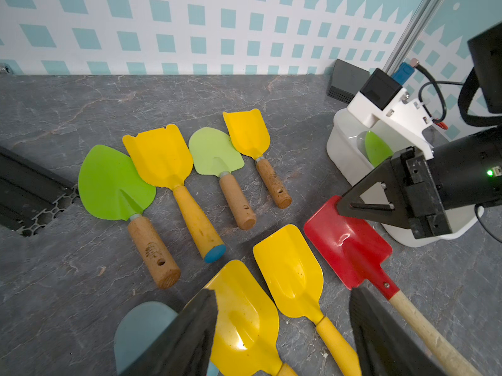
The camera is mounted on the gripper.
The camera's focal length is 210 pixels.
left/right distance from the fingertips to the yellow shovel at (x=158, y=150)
Left 17.0 cm.
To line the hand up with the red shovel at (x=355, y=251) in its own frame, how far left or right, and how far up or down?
Right 9.0 cm and down 9.5 cm.
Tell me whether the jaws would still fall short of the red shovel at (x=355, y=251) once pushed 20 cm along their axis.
No.
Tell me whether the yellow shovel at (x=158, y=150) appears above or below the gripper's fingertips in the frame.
Above.
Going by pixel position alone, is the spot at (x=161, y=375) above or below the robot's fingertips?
Below.
